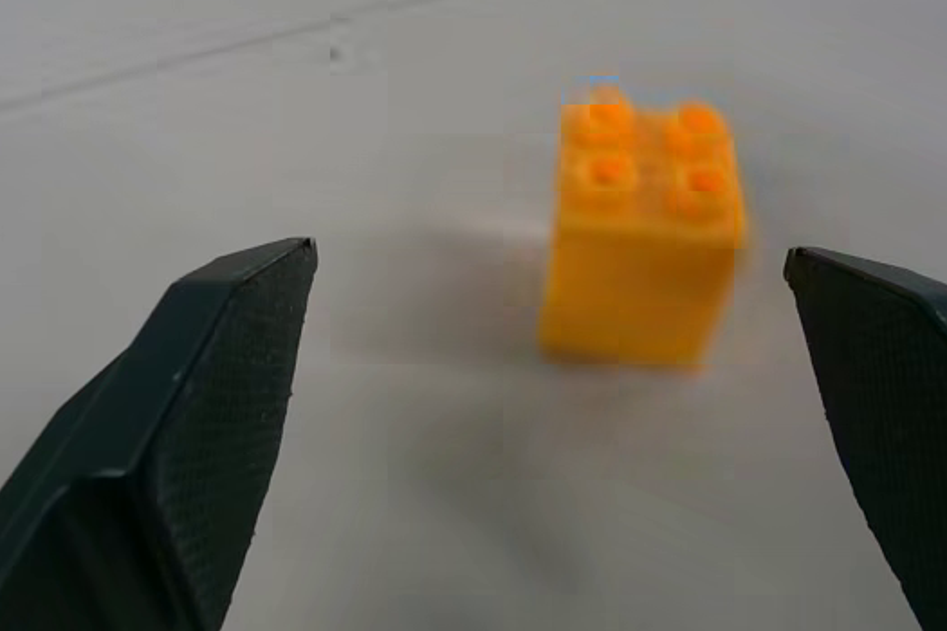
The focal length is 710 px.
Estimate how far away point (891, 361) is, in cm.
7.7
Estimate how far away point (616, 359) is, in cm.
13.8
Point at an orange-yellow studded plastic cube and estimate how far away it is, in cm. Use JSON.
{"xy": [643, 229], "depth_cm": 11.7}
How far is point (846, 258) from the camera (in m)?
0.098
